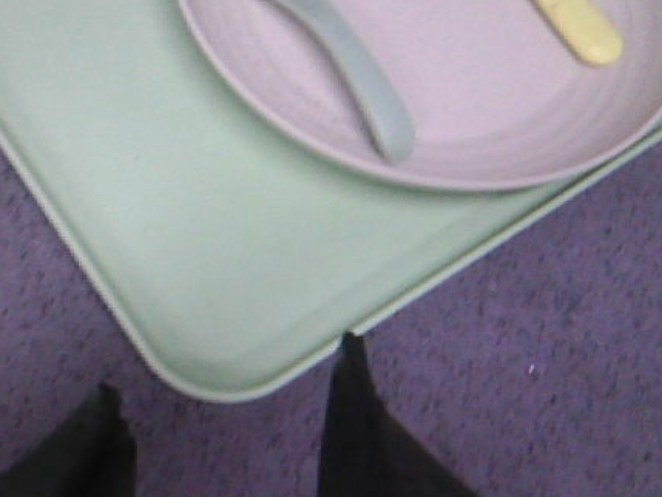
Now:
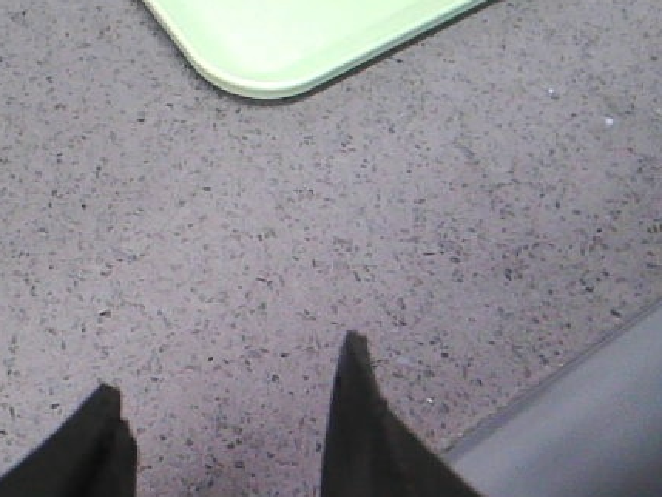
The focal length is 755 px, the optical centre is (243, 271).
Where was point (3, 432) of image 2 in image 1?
out of view
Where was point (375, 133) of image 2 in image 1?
hidden
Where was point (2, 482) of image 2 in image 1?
on the gripper
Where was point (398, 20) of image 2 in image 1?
[373, 289]
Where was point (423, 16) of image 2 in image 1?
[400, 286]
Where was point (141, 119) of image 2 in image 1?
hidden
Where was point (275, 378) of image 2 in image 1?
out of view
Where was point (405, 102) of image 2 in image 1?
hidden
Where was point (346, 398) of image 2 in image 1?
on the gripper
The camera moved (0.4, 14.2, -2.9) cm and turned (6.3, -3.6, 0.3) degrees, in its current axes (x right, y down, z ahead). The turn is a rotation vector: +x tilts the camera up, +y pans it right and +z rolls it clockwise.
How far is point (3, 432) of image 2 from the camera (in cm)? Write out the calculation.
In image 1: out of view, so can't triangulate
Depth: about 23.6 cm
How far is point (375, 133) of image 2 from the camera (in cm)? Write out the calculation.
In image 1: hidden, so can't triangulate
Depth: about 29.4 cm
